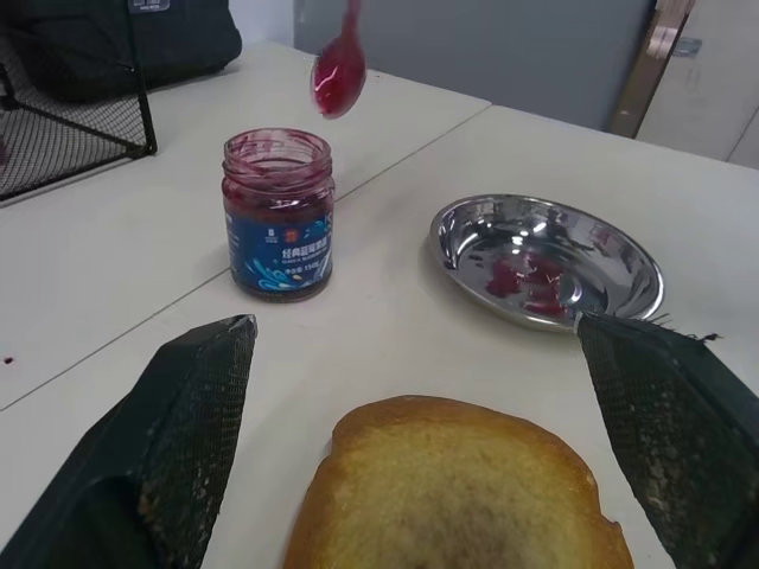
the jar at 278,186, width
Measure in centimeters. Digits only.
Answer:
5.3
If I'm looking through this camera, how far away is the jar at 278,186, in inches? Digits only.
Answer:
8.7
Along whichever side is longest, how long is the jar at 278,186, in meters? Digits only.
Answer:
0.090
